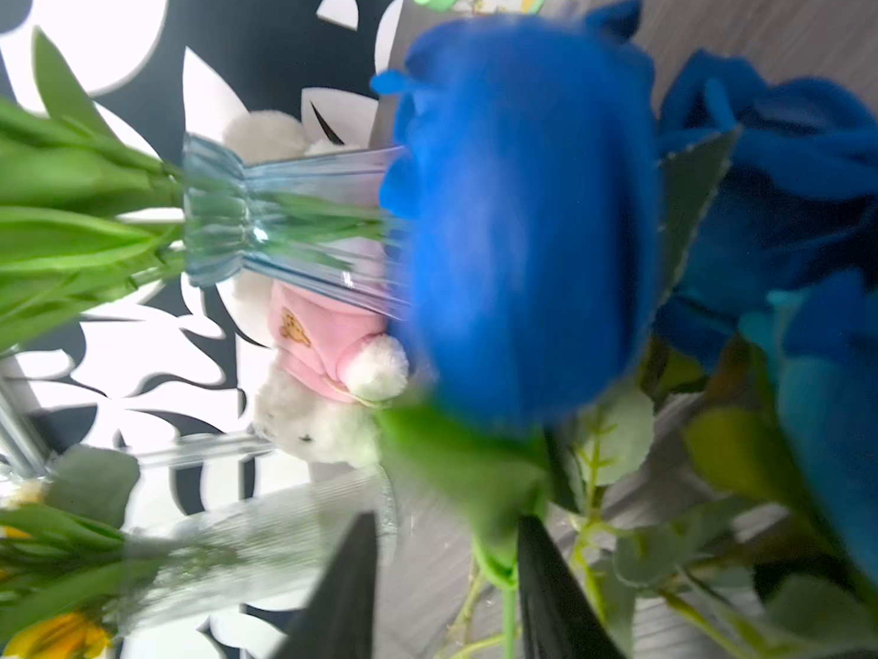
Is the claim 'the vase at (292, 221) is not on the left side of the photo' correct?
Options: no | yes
no
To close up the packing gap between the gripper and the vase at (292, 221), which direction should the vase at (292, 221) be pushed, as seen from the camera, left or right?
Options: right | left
right
